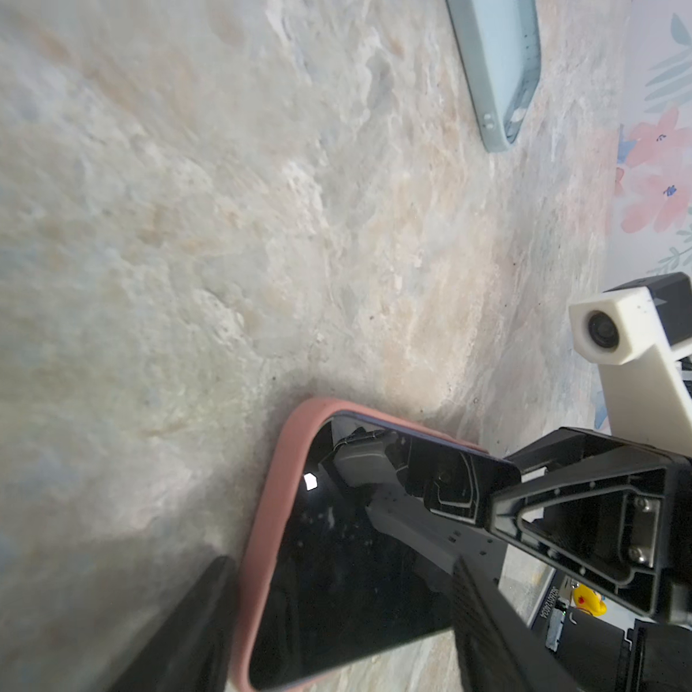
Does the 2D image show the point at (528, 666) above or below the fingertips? below
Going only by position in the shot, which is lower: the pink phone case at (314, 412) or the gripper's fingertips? the gripper's fingertips
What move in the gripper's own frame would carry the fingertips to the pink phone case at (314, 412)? 0.7 centimeters left, 2.8 centimeters up, 2.5 centimeters forward
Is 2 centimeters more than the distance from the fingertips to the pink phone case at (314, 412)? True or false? false
